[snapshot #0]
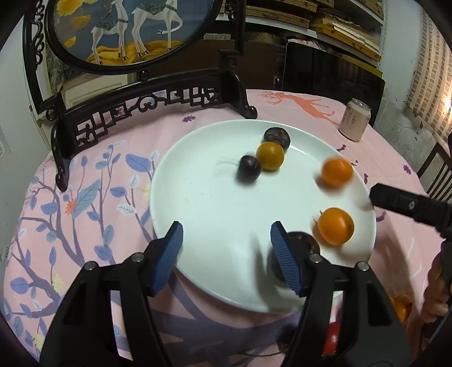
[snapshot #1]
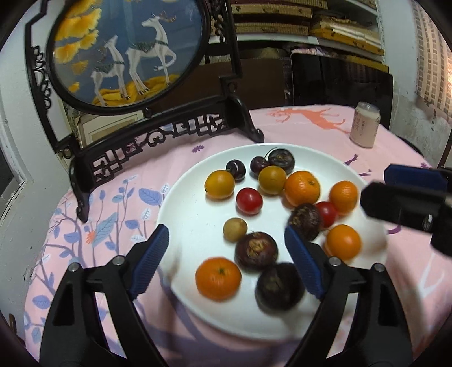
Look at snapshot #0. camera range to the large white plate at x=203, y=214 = 6.8 inches
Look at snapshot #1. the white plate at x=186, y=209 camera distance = 8.0 inches
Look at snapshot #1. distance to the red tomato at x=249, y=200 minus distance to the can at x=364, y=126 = -3.0 inches
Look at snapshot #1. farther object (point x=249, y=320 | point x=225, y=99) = Point x=225, y=99
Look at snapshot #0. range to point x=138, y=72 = 8.5 inches
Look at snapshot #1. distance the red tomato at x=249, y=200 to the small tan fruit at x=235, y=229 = 1.5 inches
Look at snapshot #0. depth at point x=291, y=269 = 3.0 inches
